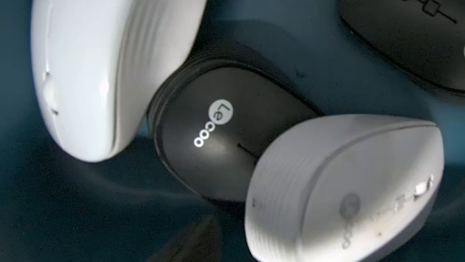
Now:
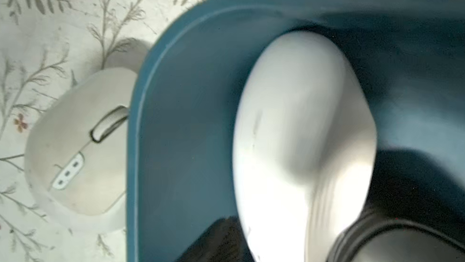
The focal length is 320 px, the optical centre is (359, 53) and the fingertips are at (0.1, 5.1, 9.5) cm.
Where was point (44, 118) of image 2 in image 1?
out of view
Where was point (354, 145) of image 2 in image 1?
out of view
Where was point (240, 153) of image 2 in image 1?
out of view
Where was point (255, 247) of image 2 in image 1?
[52, 97]
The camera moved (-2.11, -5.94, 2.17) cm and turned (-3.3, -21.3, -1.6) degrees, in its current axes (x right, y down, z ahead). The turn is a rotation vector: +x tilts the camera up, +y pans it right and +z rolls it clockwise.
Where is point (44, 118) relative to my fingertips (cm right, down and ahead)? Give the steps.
In image 1: out of view, so can't triangulate
Depth by eye ≈ 16.4 cm
Right of the camera ≈ -16.2 cm
Down from the camera ≈ 3.1 cm
From the fingertips = (right, down, depth) - fingertips = (-16.2, 3.1, 16.4) - (0.1, 5.1, 9.5) = (-16.3, -2.0, 6.9) cm
Between the fingers? no
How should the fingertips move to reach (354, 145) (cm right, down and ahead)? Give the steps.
In image 1: out of view, so can't triangulate
Depth by eye ≈ 11.9 cm
Right of the camera ≈ -0.2 cm
Down from the camera ≈ 3.2 cm
From the fingertips = (right, down, depth) - fingertips = (-0.2, 3.2, 11.9) - (0.1, 5.1, 9.5) = (-0.3, -1.9, 2.4) cm
Between the fingers? no
